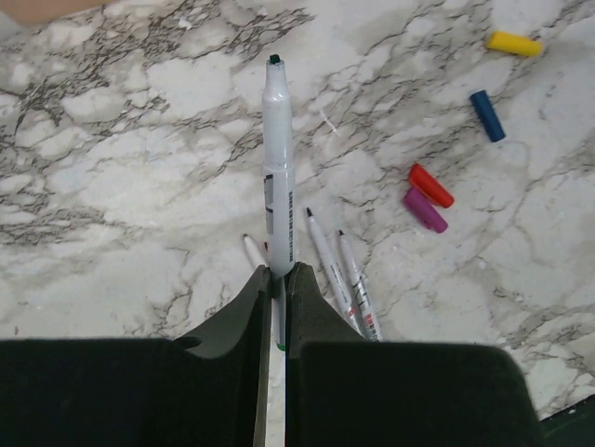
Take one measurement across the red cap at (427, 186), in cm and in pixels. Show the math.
True size ≈ 4.1 cm
Edges: (411, 169), (448, 207)
Size in the image = √((448 − 411)² + (207 − 169)²) = 53 px
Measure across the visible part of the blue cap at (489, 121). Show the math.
True size ≈ 4.0 cm
Edges: (476, 92), (498, 139)
Size in the image = √((498 − 476)² + (139 − 92)²) = 52 px
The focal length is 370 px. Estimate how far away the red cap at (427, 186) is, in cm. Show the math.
Depth = focal length × true size / size in the image = 370 × 4.1 / 53 = 28.6 cm
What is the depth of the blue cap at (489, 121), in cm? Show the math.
Depth = focal length × true size / size in the image = 370 × 4.0 / 52 = 28.5 cm
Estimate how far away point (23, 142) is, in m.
0.241
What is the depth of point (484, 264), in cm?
29.6
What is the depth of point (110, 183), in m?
0.251
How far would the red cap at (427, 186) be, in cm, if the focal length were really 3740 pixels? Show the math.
Depth = focal length × true size / size in the image = 3740 × 4.1 / 53 = 289.3 cm
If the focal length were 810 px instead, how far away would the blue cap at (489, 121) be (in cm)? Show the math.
Depth = focal length × true size / size in the image = 810 × 4.0 / 52 = 62.3 cm
